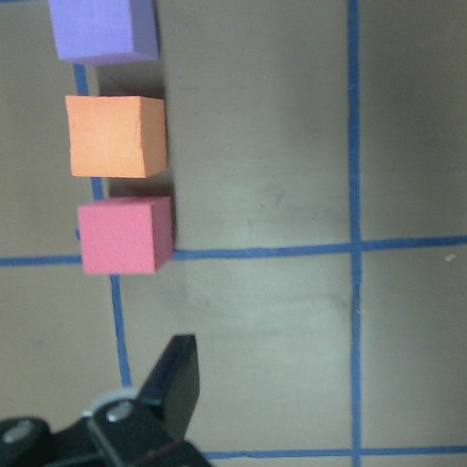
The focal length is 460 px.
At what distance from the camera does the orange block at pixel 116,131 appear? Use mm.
~349 millimetres
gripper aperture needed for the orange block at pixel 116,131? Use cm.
~7.1 centimetres
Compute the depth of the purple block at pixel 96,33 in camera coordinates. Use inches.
~12.9 inches
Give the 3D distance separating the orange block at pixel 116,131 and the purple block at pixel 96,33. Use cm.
~7.0 centimetres
